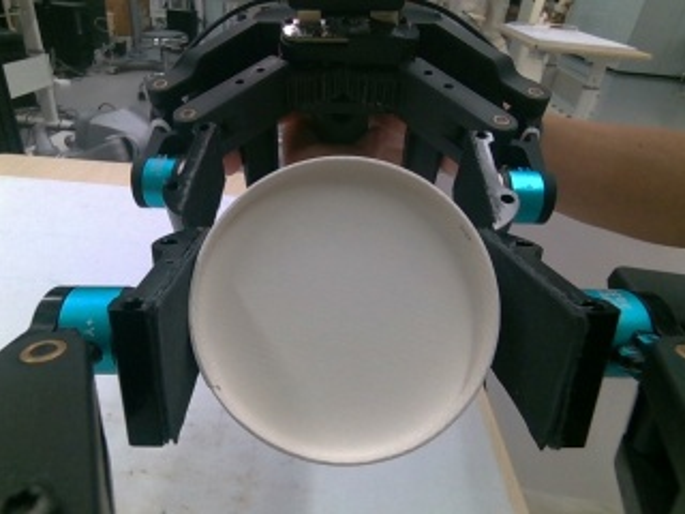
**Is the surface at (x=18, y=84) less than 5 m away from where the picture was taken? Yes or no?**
yes

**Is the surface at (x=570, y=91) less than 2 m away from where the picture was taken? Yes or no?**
no

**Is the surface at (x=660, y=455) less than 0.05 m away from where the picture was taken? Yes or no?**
no

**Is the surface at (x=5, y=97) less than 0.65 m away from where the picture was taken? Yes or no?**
no

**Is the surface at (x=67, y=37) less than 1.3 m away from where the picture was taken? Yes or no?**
no

